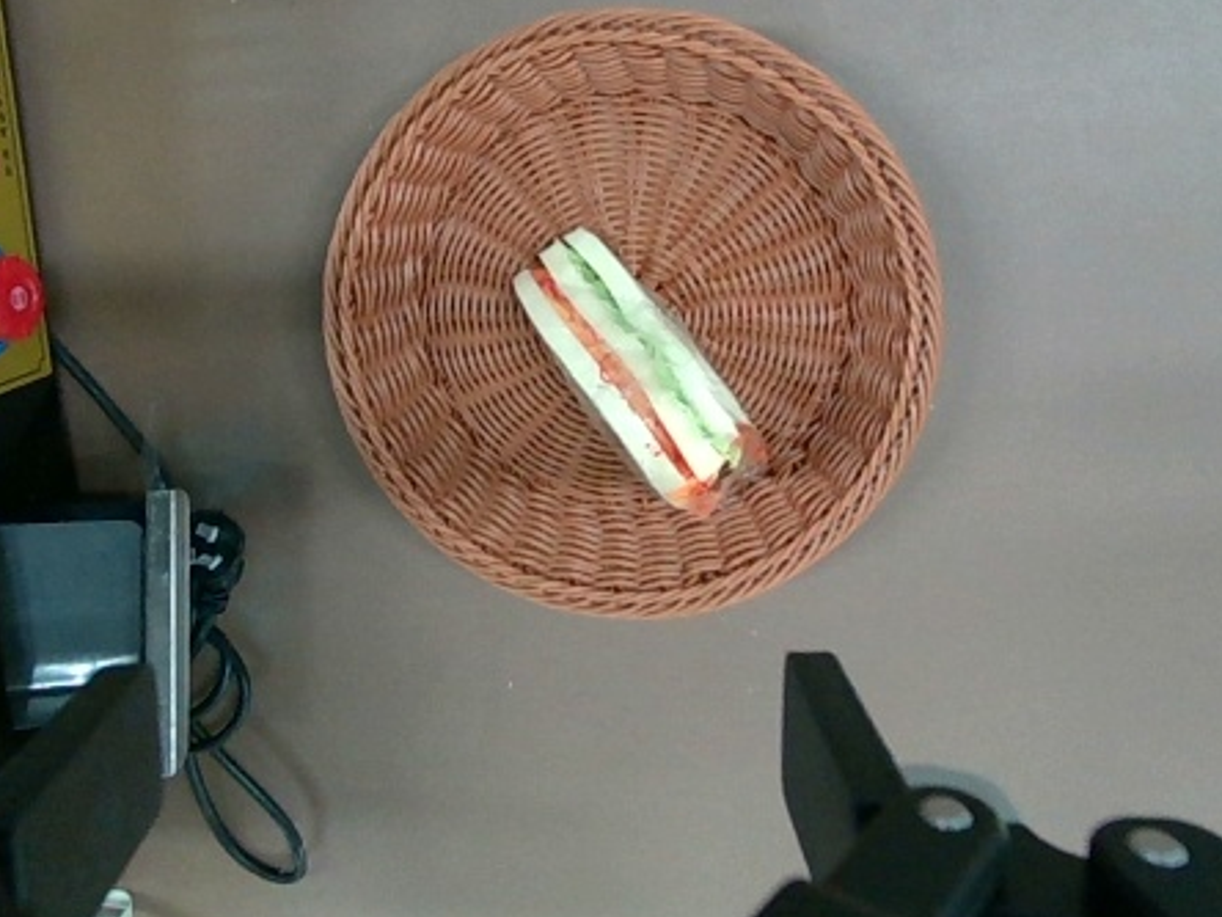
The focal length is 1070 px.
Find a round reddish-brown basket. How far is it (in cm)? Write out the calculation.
Location: (430, 318)
Edges: (323, 313), (942, 313)
Size in pixels = 942 - 323 = 619 px
Actual size ≈ 29.3 cm
Distance = focal length * actual size / size in pixels = 1070 * 29.3 / 619 = 50.6 cm
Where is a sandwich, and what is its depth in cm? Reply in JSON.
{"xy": [637, 367], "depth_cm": 46.7}
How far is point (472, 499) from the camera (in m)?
0.548
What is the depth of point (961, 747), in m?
0.588
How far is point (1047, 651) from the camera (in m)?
0.574
